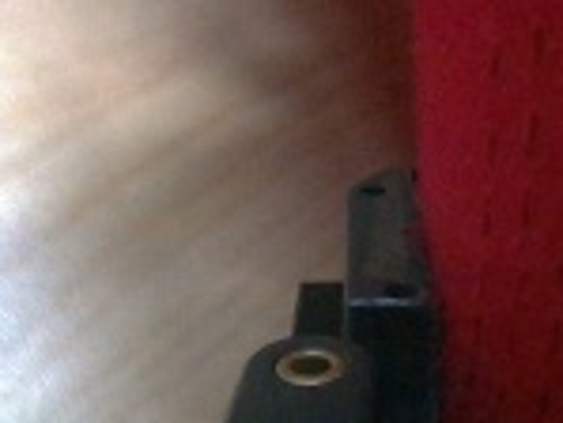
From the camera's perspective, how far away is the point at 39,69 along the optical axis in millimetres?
164

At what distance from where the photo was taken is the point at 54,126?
159 millimetres

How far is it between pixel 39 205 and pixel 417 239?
8.1 cm

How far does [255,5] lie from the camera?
0.184 meters

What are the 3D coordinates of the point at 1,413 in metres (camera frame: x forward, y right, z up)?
(0.135, -0.044, -0.032)

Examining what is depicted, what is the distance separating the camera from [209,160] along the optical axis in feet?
0.538

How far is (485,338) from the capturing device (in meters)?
0.075

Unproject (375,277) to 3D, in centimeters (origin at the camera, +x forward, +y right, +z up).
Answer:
(8.9, 1.1, -0.7)

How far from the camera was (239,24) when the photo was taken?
0.181m

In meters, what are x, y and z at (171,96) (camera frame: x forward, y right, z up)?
(0.168, -0.021, 0.023)

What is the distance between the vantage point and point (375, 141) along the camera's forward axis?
177 mm

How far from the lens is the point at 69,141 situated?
0.520 ft

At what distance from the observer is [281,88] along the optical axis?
0.577 feet

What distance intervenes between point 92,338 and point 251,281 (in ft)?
0.099
